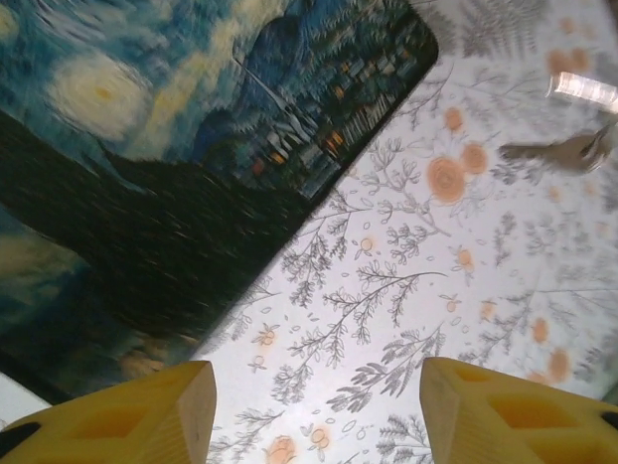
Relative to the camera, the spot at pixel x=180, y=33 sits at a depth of 15 cm.
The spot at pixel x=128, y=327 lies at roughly 13 cm from the camera.
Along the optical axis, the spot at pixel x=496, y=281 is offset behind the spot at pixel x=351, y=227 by 5 cm.
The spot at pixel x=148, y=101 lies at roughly 15 cm from the camera.
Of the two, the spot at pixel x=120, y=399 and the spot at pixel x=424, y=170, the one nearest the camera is the spot at pixel x=120, y=399.
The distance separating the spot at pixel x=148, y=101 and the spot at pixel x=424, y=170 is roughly 22 cm.
